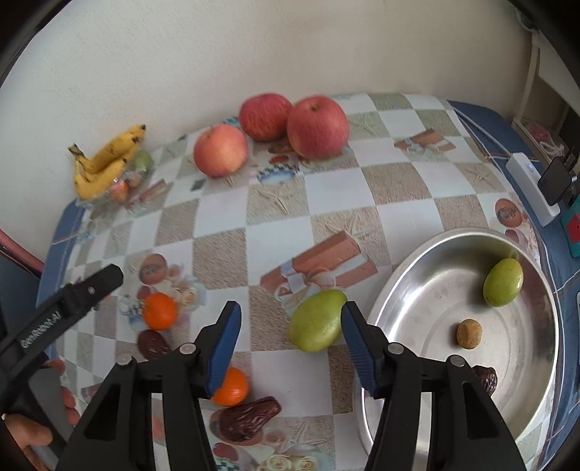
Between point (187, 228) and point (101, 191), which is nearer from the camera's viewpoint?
point (187, 228)

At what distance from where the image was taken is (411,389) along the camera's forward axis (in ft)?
0.174

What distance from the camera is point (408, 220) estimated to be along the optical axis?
0.189 meters

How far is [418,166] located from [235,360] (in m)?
0.282

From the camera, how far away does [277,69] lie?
0.271 meters

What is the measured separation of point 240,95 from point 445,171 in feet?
1.103

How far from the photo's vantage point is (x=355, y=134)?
268mm

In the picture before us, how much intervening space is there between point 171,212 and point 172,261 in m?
0.074

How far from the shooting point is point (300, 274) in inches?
7.70

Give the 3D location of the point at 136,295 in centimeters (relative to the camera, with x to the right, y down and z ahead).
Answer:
(-19.0, 5.8, 22.7)

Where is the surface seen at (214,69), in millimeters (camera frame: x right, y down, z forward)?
(-121, -291, 257)

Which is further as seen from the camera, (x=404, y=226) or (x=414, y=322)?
(x=404, y=226)

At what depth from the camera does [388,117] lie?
267 mm

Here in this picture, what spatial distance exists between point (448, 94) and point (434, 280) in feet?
1.301

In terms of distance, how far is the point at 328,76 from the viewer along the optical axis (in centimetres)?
28.3

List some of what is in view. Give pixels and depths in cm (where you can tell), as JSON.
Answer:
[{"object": "steel bowl", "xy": [406, 275], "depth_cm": 14.9}, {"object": "small brown fruit", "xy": [468, 334], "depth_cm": 12.5}, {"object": "green fruit", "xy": [316, 321], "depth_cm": 14.7}, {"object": "white power strip", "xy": [531, 188]}, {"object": "tangerine", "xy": [232, 387], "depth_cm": 14.3}, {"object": "dark date", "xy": [485, 376]}]

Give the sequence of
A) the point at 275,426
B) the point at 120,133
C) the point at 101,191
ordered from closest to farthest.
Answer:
1. the point at 275,426
2. the point at 101,191
3. the point at 120,133

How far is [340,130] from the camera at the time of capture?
8.46 inches
